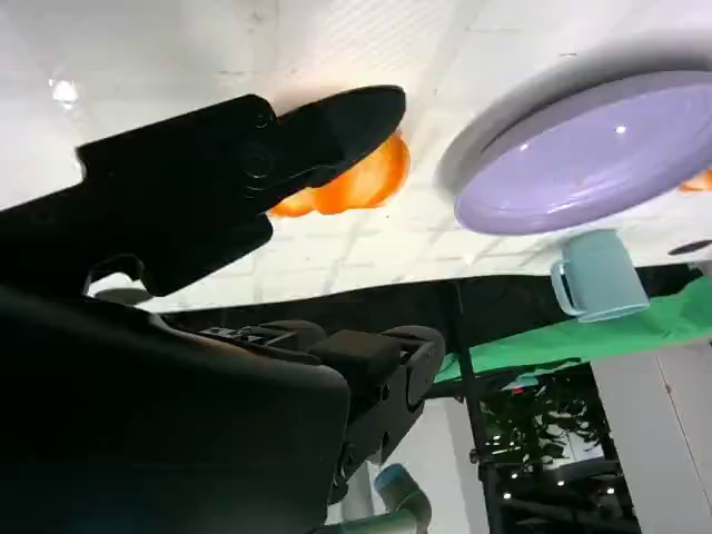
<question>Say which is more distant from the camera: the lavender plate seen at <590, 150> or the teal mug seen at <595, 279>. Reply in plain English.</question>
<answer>The teal mug is further.</answer>
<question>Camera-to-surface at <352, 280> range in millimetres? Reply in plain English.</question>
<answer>The depth is 564 millimeters.</answer>
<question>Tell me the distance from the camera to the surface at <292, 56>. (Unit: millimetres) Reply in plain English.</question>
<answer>It's 202 millimeters away.</answer>
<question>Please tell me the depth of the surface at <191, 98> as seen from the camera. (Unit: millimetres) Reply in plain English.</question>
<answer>Around 218 millimeters.</answer>
